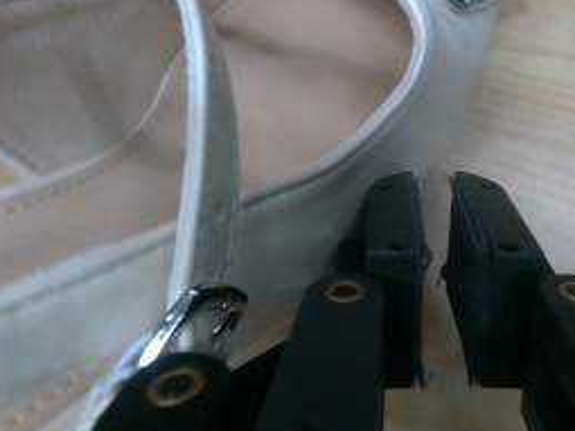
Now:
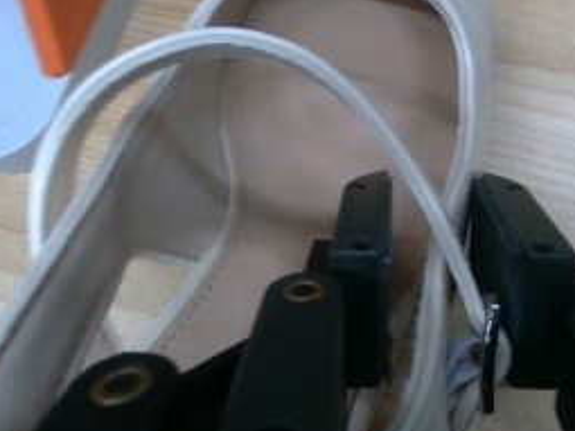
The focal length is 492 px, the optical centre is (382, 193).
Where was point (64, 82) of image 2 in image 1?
out of view
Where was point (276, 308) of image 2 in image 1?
on the gripper
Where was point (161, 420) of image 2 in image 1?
on the gripper
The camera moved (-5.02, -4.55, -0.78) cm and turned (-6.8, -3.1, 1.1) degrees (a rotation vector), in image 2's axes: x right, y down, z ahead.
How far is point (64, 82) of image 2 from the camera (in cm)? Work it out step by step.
Match in image 1: out of view, so can't triangulate
Depth by eye ~ 13.9 cm
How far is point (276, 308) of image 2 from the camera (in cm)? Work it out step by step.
Match in image 1: it moves with the camera, so can't triangulate
Depth by eye ~ 6.7 cm
